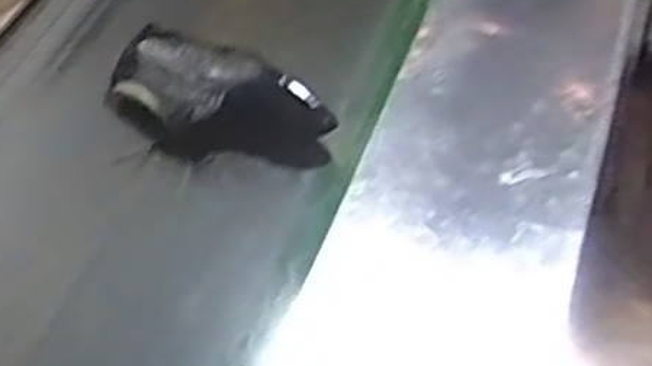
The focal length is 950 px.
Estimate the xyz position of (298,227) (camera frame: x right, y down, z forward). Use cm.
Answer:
(-3.0, 4.5, 99.0)

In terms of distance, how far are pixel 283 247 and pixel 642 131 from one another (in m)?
0.709

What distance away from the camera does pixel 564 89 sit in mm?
1066

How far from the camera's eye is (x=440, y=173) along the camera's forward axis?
1.001 meters

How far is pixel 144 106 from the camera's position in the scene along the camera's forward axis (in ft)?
3.438

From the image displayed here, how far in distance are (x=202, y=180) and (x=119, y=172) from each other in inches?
3.72

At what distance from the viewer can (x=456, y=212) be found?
3.195ft

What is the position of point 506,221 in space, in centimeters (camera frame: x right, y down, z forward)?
(17.3, 3.6, 95.1)

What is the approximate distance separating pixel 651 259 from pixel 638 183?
139mm

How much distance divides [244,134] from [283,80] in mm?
74

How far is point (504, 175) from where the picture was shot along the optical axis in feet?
3.246

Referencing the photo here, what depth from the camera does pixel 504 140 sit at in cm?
102.9

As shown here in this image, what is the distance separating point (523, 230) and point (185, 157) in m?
0.369

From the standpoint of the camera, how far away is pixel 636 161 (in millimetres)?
1476

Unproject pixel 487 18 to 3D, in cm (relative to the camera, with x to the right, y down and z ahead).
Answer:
(19.5, -20.2, 116.9)

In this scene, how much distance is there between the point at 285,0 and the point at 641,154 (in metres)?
0.604

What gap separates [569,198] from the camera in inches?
37.33

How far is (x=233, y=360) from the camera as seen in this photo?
0.902 meters
